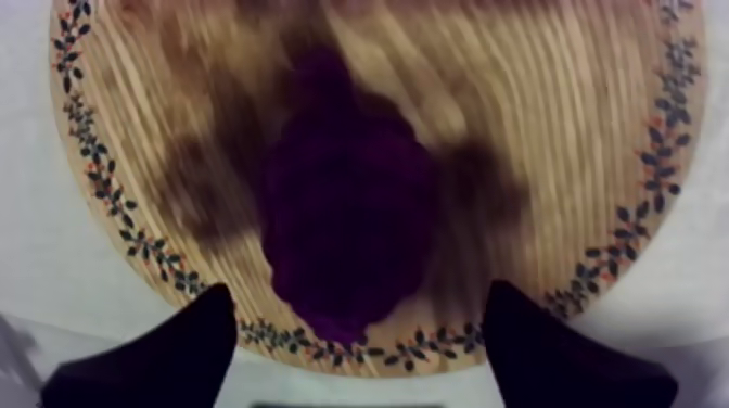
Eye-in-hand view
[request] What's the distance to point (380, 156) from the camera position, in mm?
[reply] Around 132 millimeters.
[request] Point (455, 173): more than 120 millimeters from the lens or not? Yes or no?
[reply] Yes.
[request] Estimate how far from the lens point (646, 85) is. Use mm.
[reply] Around 139 millimeters.
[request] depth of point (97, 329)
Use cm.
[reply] Around 25.0 centimeters.
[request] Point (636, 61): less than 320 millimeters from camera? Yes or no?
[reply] Yes.
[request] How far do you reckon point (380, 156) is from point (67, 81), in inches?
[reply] Around 6.6 inches.
